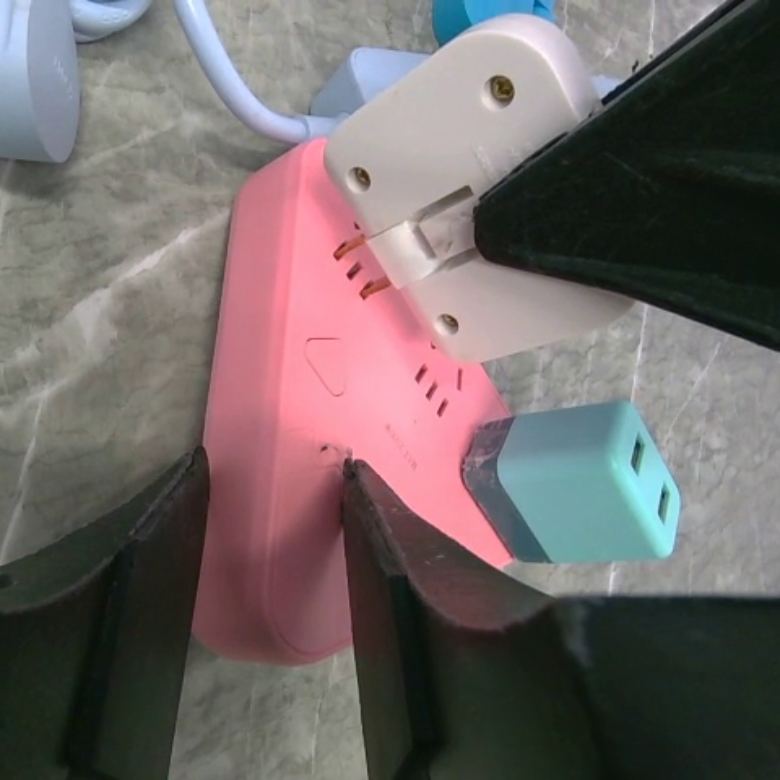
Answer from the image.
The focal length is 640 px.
Input: If a horizontal line sweeps down the photo from its top edge, which would it touch first, the teal adapter or the copper prongs?
[A] the copper prongs
[B] the teal adapter
Output: A
Input: With y measured downward from the top of the image, whose center has the lower y number, the pink power strip or the copper prongs?
[A] the pink power strip
[B] the copper prongs
Output: B
Input: Two claims: the copper prongs is to the left of the teal adapter, or the copper prongs is to the right of the teal adapter, from the camera's view. Which direction appears in the true claim: left or right?
[A] left
[B] right
Output: A
Input: If this photo were printed on thin paper and viewed from the back against a light, which side would the pink power strip be on, right or left?
[A] left
[B] right
Output: B
Input: If the goal is to get the teal adapter nearer the photo's vertical midline, should I tap its right or left side?
[A] right
[B] left
Output: A
